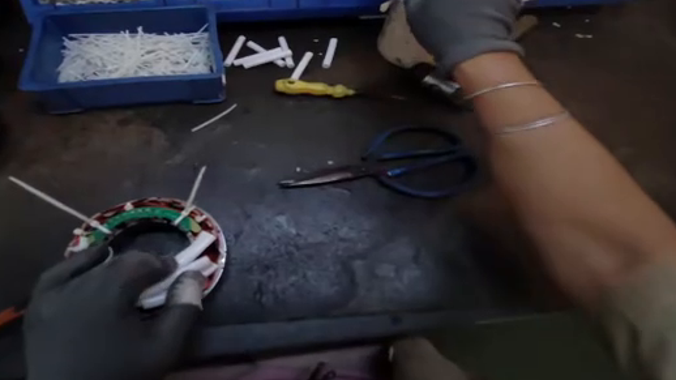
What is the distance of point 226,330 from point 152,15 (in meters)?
0.42

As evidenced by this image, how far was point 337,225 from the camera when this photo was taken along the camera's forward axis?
399mm

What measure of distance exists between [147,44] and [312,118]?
0.733 feet

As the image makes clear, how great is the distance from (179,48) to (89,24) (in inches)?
4.16

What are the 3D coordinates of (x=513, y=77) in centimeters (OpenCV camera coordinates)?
(13.3, -11.5, 32.0)

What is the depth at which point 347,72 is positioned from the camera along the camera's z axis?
46.6cm

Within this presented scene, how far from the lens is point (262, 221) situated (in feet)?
1.28

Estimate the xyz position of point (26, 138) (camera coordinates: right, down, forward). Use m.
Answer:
(-0.325, -0.067, 0.382)

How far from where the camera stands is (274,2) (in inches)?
17.22

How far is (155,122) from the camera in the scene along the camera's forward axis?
41.2 centimetres

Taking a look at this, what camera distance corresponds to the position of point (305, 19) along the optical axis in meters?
0.50

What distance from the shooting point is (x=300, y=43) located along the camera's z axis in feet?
1.56

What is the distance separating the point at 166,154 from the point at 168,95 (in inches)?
3.22

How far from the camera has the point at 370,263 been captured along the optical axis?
393mm

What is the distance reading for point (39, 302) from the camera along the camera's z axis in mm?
252

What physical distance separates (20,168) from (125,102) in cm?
13.5

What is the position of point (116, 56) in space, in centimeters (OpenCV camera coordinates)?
(-24.6, -19.4, 40.1)

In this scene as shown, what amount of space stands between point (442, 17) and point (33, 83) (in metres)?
0.38
